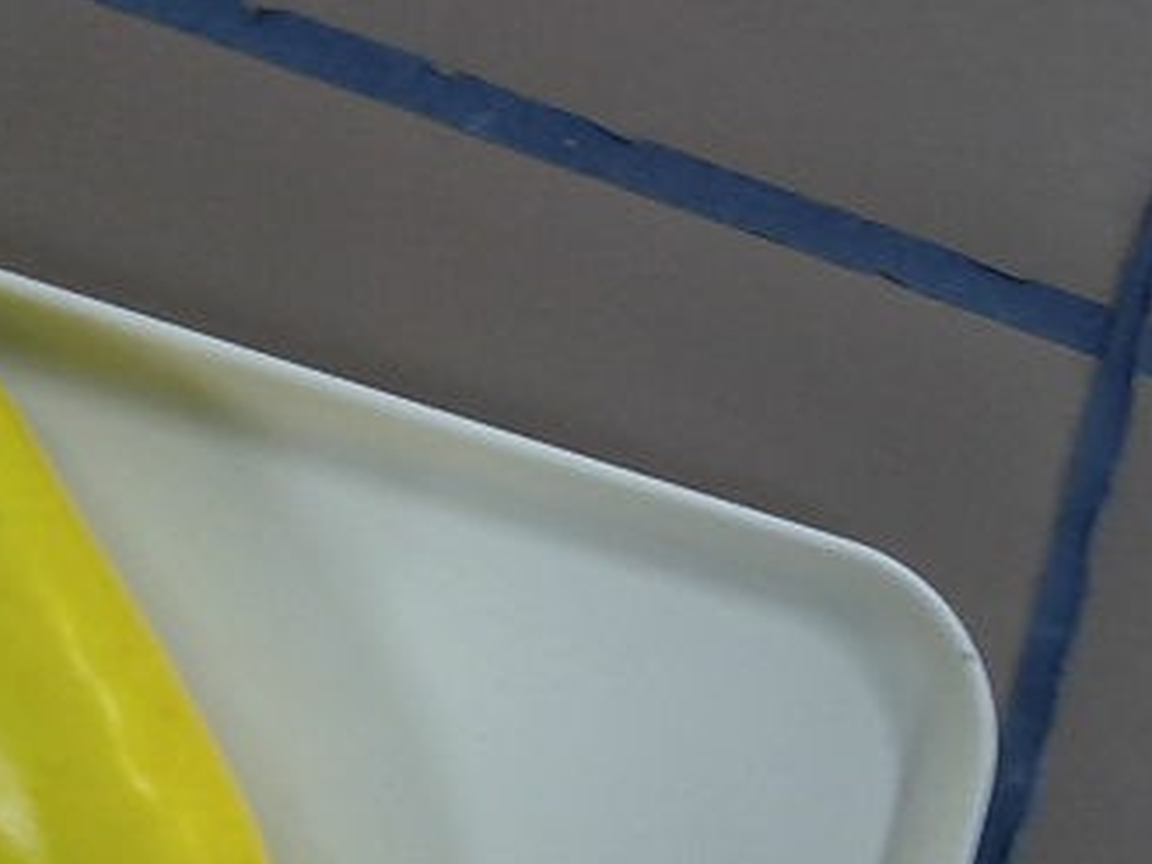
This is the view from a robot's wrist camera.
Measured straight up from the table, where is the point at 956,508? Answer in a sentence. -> Measured up from the table, the point at 956,508 is at 0.0 inches.
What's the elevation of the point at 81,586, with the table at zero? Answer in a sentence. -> The point at 81,586 is 1.3 inches above the table.
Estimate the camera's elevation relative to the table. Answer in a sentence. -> The lens's height over the table is 10.4 inches.
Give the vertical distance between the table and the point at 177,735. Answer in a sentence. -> Relative to the table, the height of the point at 177,735 is 1.3 inches.
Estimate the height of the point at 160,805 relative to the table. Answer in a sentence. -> Measured up from the table, the point at 160,805 is at 1.5 inches.
